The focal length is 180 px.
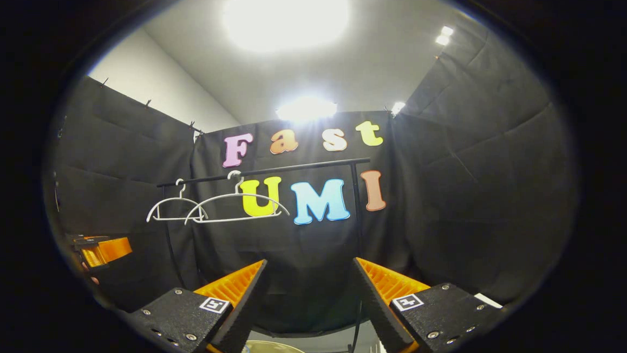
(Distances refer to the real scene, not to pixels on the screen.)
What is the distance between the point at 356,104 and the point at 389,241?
2.680 meters

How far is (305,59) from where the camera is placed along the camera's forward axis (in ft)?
5.806

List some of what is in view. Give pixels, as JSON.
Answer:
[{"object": "laundry hamper", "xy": [266, 352]}]

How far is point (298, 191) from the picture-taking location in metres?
1.114

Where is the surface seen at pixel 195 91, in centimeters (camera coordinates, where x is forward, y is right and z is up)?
(176.6, -166.4, 139.6)

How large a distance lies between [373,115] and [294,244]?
128.4 centimetres

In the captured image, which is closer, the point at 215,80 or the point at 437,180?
the point at 437,180

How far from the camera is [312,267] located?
3.030 feet

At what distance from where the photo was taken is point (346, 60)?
1.776 meters

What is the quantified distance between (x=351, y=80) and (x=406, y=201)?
2.158m

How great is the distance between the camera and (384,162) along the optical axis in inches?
46.17

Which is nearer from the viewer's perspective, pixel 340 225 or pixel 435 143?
pixel 435 143

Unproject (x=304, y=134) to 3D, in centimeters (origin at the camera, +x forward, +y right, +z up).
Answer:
(130.5, -6.8, 36.6)

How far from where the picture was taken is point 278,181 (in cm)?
117.2

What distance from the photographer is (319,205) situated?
1065 millimetres

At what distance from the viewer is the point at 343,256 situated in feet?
3.157

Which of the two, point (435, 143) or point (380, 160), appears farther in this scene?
point (380, 160)

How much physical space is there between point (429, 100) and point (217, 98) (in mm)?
2809
